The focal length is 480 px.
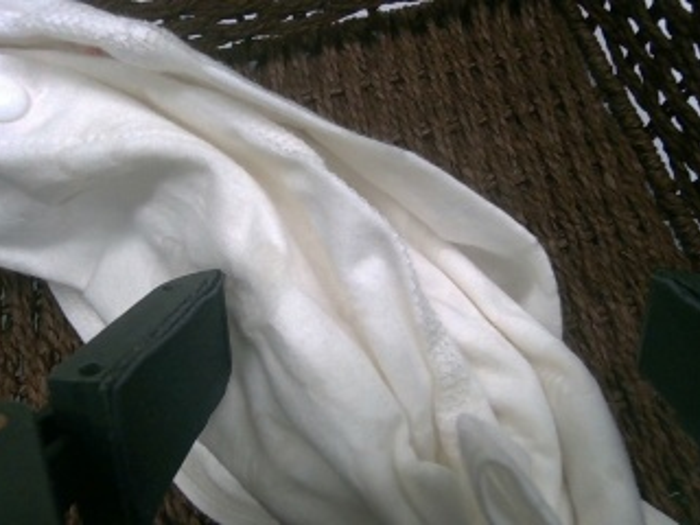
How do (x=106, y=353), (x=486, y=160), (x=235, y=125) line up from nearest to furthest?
(x=106, y=353)
(x=235, y=125)
(x=486, y=160)

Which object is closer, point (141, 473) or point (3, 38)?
point (141, 473)

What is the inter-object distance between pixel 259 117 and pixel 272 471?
0.208 ft

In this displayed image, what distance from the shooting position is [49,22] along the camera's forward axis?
8.3 centimetres

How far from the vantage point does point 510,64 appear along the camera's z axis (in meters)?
0.172

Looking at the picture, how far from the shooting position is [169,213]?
9.2 centimetres

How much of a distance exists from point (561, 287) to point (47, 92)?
137mm

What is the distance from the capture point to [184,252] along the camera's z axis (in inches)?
3.66

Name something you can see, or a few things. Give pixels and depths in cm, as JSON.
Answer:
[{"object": "basket", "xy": [532, 121], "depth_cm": 16.3}, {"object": "white cloth", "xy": [357, 285], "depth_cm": 8.3}]

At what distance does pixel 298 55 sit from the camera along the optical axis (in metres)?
0.179

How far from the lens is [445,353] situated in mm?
80

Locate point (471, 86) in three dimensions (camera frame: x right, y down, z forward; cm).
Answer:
(4.4, -6.4, 17.0)

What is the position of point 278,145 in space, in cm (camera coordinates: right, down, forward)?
(-1.2, -2.0, 8.4)

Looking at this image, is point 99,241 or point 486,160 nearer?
point 99,241

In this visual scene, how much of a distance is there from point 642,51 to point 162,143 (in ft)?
0.500

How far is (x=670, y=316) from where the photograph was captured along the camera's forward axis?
0.259 ft

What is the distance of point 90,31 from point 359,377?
74 mm

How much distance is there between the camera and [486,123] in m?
0.165
